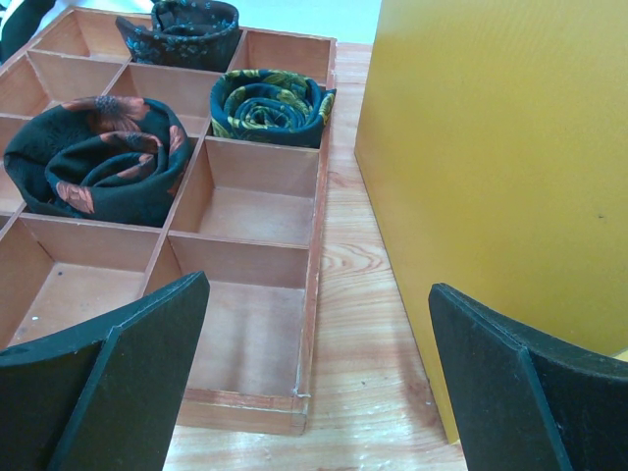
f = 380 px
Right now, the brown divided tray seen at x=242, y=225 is 0.146 m from the gripper tips.
